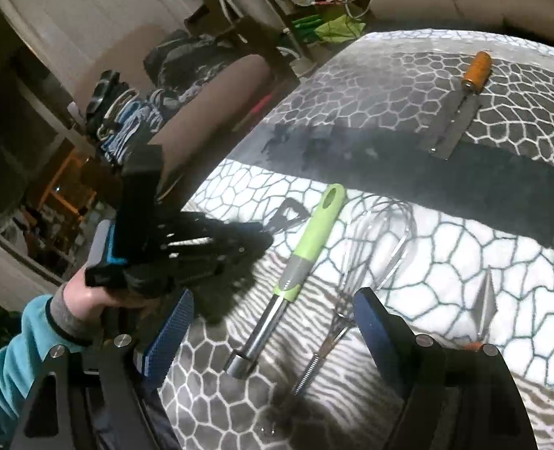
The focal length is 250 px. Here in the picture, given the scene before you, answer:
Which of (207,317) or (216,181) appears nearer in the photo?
(207,317)

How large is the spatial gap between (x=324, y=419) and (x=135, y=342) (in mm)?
145

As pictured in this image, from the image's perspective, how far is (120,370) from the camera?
60mm

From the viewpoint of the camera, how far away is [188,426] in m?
0.181

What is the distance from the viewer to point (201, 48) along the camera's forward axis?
2.679 ft

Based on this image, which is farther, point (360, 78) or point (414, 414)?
point (360, 78)

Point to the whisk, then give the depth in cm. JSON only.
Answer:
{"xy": [365, 244], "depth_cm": 20.6}

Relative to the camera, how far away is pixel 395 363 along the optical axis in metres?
0.069

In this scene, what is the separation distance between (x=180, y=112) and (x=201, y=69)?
0.759 ft

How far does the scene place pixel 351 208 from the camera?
23.5 centimetres

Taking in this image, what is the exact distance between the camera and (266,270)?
0.813 feet

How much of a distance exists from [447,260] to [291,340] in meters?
0.139

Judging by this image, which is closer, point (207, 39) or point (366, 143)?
point (366, 143)

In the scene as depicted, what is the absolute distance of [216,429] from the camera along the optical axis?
0.168 meters

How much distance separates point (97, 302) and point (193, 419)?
14.6 cm

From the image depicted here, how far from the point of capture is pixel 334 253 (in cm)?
21.8

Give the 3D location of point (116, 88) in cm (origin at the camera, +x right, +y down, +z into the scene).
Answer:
(-60.4, -51.3, 70.7)

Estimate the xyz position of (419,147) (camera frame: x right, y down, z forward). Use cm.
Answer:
(15.0, -8.1, 22.7)
